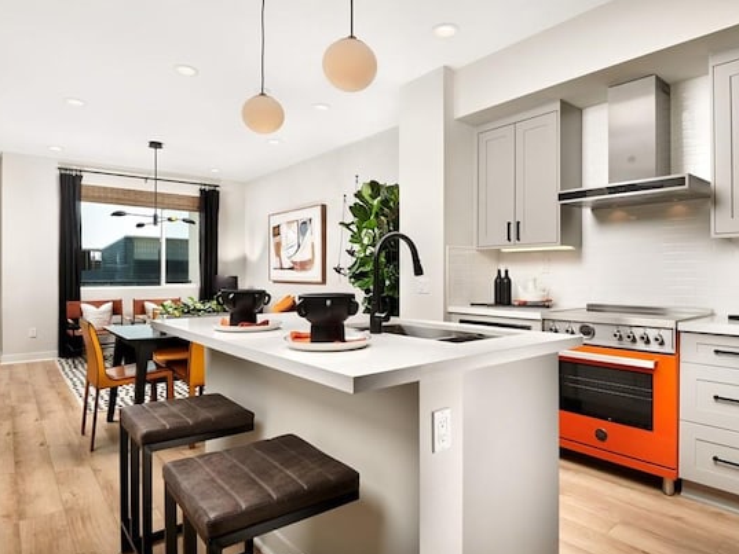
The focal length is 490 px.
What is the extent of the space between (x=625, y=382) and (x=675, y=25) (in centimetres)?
196

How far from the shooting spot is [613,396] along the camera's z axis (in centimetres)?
276

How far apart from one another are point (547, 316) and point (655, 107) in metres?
1.43

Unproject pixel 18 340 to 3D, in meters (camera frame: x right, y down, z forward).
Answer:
(-4.64, 0.84, 6.63)

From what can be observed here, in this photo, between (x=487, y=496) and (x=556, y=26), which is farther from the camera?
(x=556, y=26)

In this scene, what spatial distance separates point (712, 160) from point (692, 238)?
53 cm

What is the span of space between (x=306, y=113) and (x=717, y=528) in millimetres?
4428

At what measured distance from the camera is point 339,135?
18.2ft

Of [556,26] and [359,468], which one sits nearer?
[359,468]

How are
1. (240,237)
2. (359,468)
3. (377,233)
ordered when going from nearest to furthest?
(359,468) → (377,233) → (240,237)

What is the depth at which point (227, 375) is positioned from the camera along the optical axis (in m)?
2.43

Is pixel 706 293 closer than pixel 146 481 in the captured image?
No

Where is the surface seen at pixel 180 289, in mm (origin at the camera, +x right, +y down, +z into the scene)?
(-3053, 203, 8033)

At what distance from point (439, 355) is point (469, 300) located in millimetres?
2611

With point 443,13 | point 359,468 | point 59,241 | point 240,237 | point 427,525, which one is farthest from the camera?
point 240,237

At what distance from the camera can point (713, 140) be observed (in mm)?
2587

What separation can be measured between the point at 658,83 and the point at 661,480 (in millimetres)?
2355

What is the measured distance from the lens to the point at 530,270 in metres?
3.87

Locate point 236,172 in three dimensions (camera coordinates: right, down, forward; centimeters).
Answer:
(-209, -164, 775)

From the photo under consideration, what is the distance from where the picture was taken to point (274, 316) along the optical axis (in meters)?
2.49

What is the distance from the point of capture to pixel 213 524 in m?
1.14

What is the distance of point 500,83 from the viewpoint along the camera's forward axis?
3441 millimetres

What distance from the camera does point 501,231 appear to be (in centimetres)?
367
